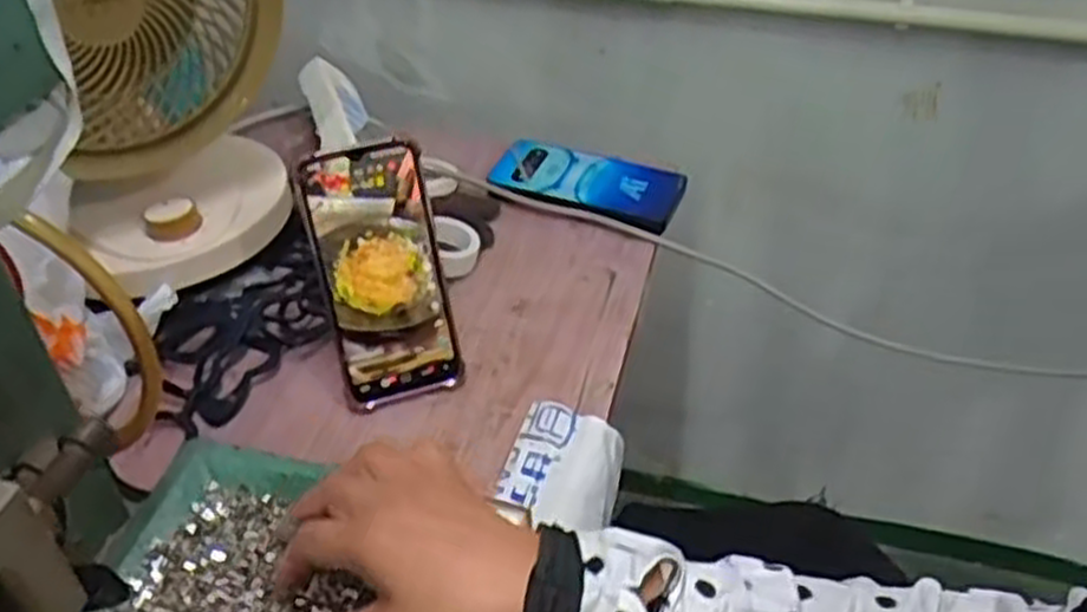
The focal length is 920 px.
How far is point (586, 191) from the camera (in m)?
0.770
